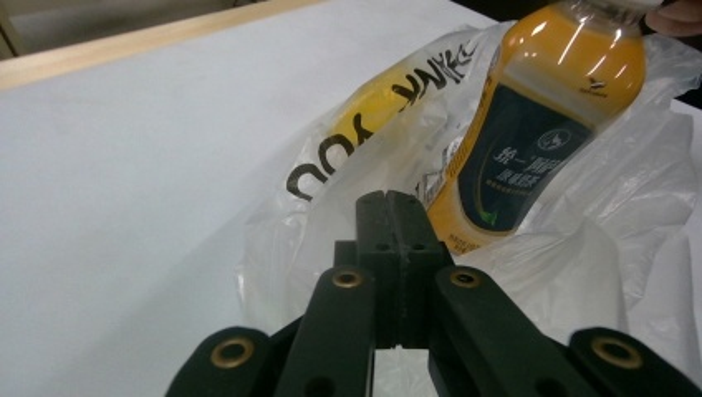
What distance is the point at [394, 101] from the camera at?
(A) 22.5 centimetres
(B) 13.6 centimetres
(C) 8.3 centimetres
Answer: (A) 22.5 centimetres
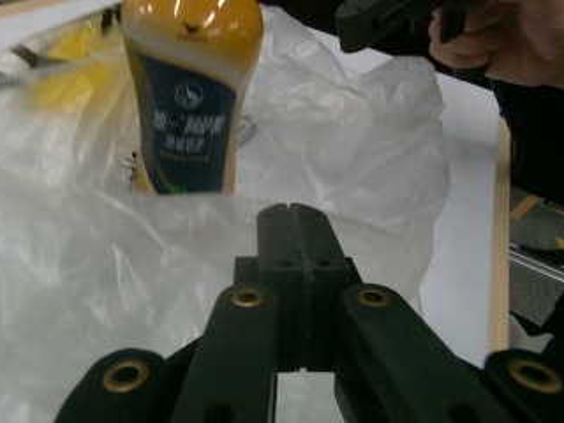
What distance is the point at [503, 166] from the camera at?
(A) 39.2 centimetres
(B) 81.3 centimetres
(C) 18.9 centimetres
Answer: (A) 39.2 centimetres
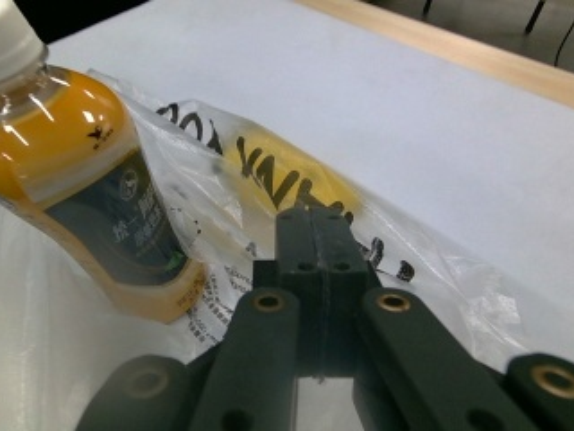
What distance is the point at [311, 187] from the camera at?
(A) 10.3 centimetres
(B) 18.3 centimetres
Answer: (B) 18.3 centimetres
